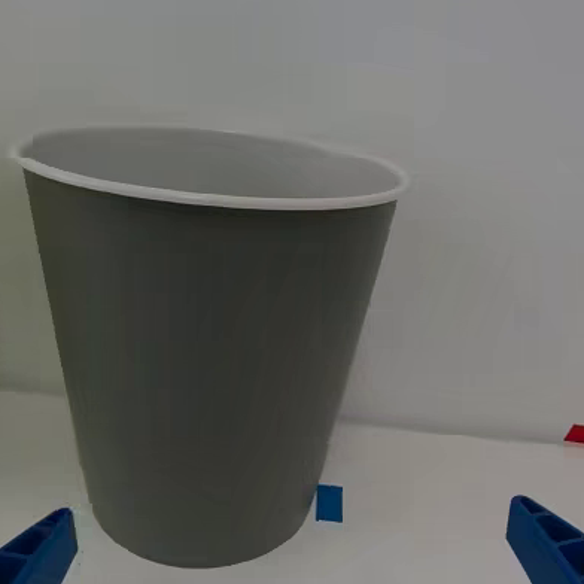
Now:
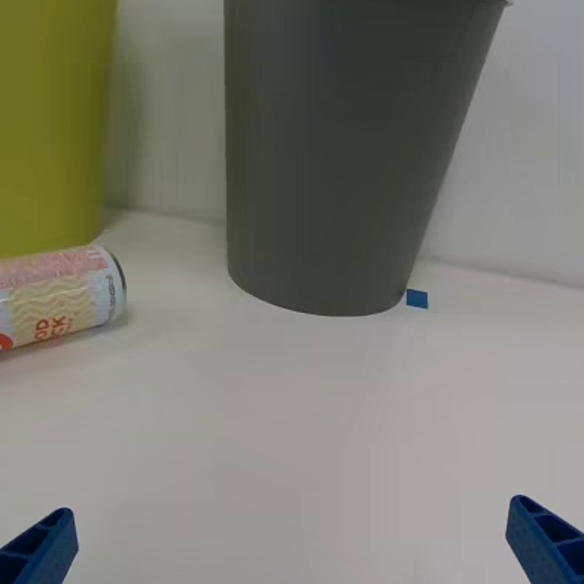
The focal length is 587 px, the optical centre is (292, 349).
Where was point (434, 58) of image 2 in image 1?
[316, 287]
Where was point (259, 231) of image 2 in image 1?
[114, 479]
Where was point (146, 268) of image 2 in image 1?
out of view
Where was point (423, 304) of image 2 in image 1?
[337, 515]
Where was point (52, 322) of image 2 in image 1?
out of view
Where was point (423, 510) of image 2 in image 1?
out of view
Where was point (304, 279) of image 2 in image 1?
[179, 534]
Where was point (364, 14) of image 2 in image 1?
[209, 251]
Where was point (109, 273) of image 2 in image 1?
out of view
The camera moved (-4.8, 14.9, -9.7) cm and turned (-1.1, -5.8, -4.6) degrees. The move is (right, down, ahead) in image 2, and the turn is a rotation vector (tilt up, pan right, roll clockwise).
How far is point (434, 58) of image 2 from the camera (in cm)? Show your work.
Same point in image 1: (316, 287)
Lens distortion: small
Corrected for the turn = (316, 287) rotated by (1.1, 5.8, 4.6) degrees = (381, 279)
Parallax in y = 279 - 58 = 221 px
Pixels from centre = 279 - 349 = -70 px
Depth = (focal length × move down - pixels from centre × move ahead) / parallax = (587 × 14.9 - (-70) × (-9.7)) / 221 = (8746.3 - 679) / 221 = 8067.3 / 221 = 36.5 cm
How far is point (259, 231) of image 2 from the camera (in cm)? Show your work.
Same point in image 1: (114, 479)
Lens distortion: small
Corrected for the turn = (114, 479) rotated by (1.1, 5.8, 4.6) degrees = (169, 452)
Parallax in y = 452 - 231 = 221 px
Pixels from centre = 452 - 349 = 103 px
Depth = (focal length × move down - pixels from centre × move ahead) / parallax = (587 × 14.9 - 103 × (-9.7)) / 221 = (8746.3 - (-999.1)) / 221 = 9745.4 / 221 = 44.1 cm
